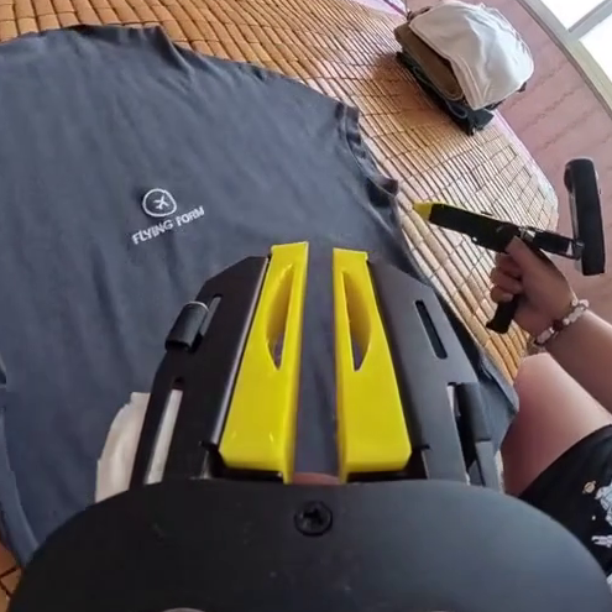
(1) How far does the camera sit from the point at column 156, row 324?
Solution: Maybe 21.4 cm.
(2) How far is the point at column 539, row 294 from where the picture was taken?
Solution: Roughly 31.3 cm.
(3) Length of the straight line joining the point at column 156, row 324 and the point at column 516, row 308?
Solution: Looks like 34.6 cm.
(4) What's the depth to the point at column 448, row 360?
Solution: I'd estimate 8.2 cm.
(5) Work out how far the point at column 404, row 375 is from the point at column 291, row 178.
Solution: Roughly 28.6 cm in a straight line.
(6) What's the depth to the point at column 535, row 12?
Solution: Its depth is about 97.3 cm.
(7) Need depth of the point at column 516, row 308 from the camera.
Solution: Around 33.8 cm.
